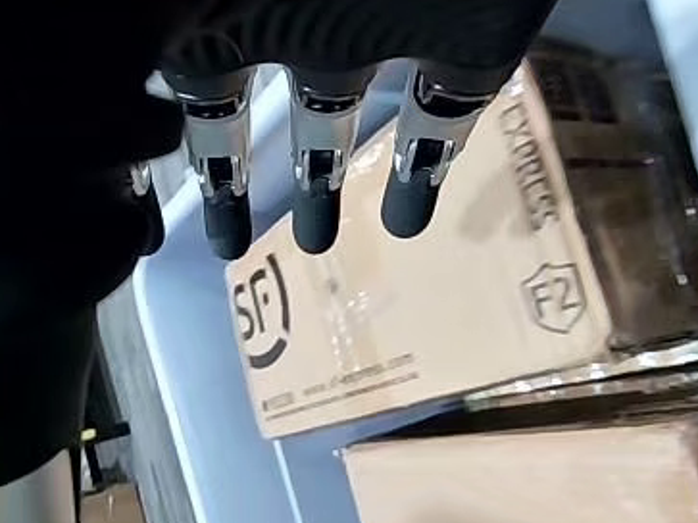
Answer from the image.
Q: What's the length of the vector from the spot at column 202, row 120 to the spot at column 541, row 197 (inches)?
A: 6.2 in.
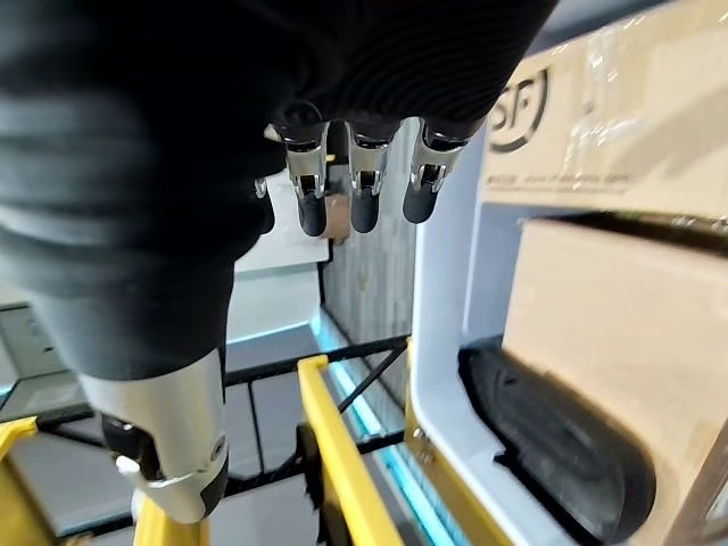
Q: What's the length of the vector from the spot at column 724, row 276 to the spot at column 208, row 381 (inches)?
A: 13.4 in.
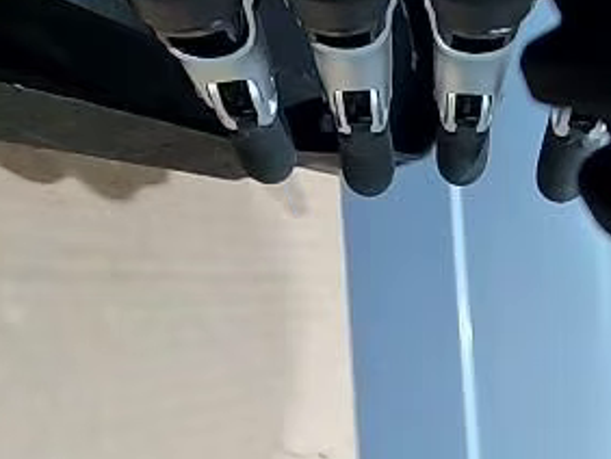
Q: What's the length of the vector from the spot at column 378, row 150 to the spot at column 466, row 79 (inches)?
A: 1.1 in.
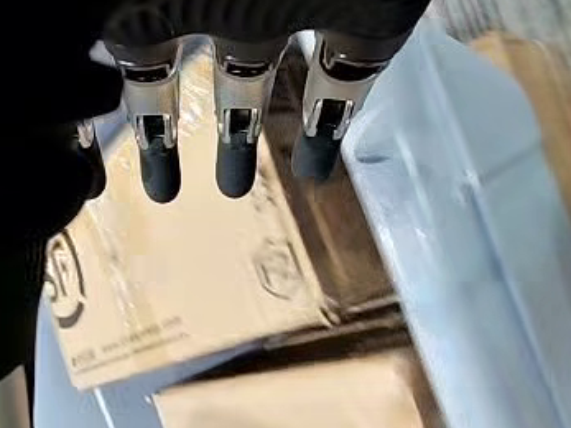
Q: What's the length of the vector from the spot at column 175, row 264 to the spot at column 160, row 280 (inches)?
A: 0.8 in.
